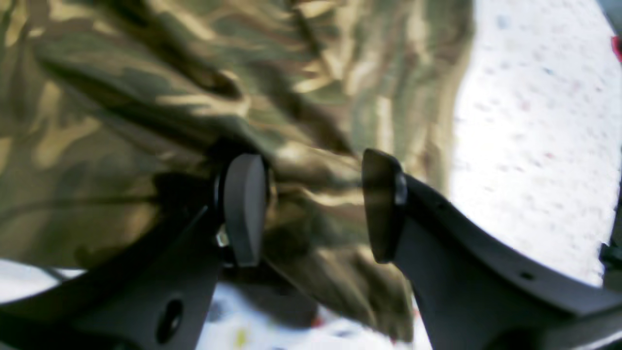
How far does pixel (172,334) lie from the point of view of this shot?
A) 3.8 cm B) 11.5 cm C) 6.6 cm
C)
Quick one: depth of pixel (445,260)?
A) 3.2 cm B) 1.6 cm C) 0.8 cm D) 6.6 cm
D)
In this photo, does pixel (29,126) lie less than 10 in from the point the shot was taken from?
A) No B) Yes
B)
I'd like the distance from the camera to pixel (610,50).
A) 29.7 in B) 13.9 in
B)
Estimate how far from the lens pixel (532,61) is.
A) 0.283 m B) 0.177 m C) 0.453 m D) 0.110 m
A)
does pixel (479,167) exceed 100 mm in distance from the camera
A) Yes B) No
A)
